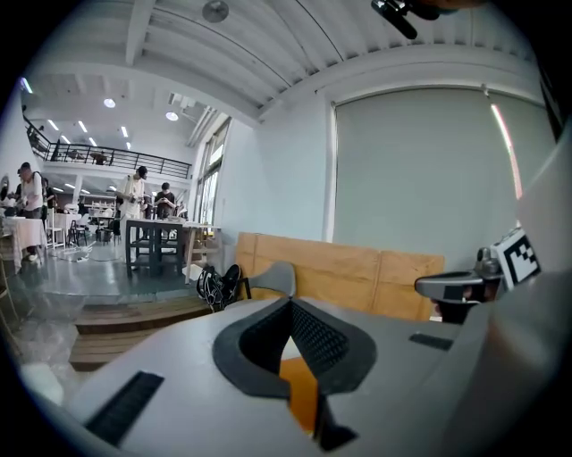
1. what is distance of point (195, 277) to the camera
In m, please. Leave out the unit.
1.67
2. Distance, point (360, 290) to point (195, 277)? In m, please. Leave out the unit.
2.05
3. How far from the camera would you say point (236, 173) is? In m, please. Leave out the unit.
2.05
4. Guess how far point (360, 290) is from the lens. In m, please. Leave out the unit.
0.81
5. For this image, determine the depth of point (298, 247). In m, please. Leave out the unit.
1.14
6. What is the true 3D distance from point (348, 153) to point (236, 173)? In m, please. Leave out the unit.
1.72
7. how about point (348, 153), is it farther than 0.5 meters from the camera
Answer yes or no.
Yes.
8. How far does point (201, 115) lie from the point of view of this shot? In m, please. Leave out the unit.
3.69
